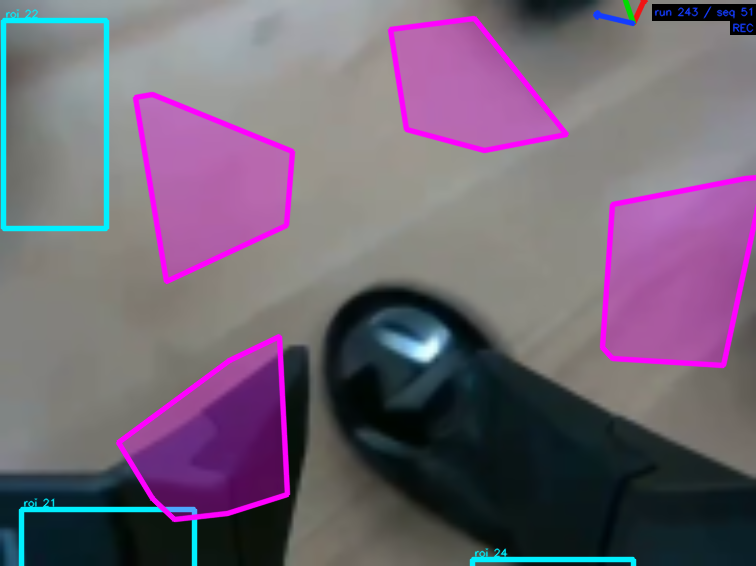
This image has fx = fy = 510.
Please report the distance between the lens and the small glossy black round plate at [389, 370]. approx. 129 mm
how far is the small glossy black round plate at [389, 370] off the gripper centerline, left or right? left: 1 mm
